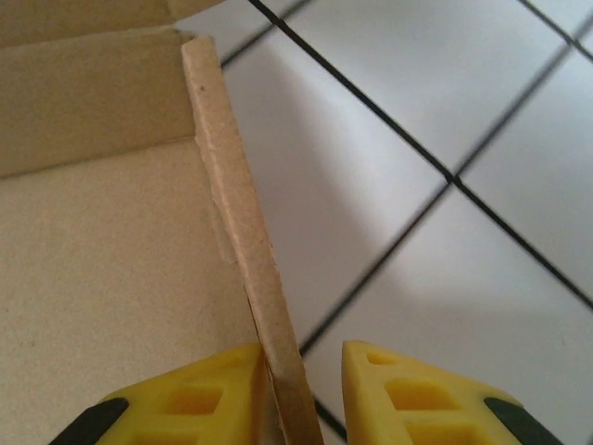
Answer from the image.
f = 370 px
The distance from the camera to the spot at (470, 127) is 15 centimeters.
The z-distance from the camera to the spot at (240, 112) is 14 centimeters.
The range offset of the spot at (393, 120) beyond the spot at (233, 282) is 2 centimeters.
